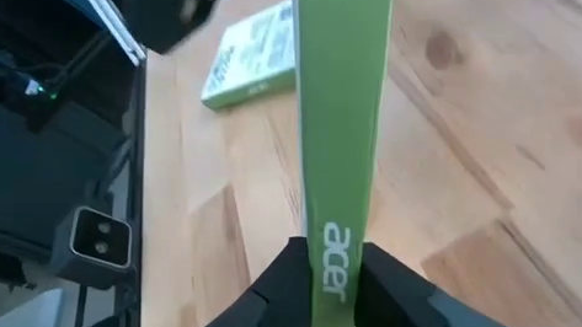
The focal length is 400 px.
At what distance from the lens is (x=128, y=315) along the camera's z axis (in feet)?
0.90

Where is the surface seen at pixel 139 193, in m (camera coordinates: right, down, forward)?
(-0.133, 0.027, 0.352)

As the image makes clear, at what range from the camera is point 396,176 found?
0.654 ft

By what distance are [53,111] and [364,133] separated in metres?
0.74

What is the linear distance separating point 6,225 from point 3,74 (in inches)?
70.21

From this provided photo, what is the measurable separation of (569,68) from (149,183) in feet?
1.01

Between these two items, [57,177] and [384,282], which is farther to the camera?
[57,177]

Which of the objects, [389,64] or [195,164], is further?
[195,164]

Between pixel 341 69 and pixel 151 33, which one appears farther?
pixel 151 33

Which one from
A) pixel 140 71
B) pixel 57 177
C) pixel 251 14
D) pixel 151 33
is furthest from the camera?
pixel 57 177

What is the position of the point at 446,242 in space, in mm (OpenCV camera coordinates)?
(66, 34, 166)

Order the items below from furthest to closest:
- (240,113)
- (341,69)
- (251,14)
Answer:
(251,14) → (240,113) → (341,69)

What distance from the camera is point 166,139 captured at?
0.37 m

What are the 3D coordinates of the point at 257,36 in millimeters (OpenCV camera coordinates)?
(-26, -102, 329)

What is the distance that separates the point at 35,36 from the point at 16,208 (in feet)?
3.36

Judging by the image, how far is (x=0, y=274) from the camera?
2312mm

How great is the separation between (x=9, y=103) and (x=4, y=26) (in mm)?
2080

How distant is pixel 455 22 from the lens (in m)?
0.23

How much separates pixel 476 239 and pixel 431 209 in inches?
0.98

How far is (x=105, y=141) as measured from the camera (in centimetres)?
253.1

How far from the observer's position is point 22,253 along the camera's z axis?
210.1 centimetres

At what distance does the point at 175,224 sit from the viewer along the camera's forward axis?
0.29 meters

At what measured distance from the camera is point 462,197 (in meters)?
0.17
